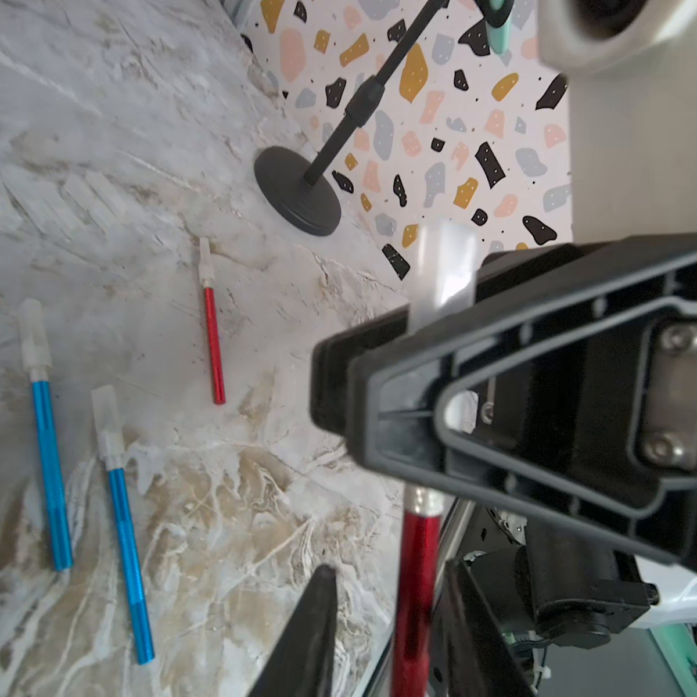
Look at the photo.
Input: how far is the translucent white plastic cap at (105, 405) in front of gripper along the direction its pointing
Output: 5.2 in
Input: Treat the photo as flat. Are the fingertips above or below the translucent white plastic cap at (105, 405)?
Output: below
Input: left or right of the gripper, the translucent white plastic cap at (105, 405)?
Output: left
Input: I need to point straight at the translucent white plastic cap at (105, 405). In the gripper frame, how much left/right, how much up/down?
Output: left: 6.4 in and down: 1.4 in
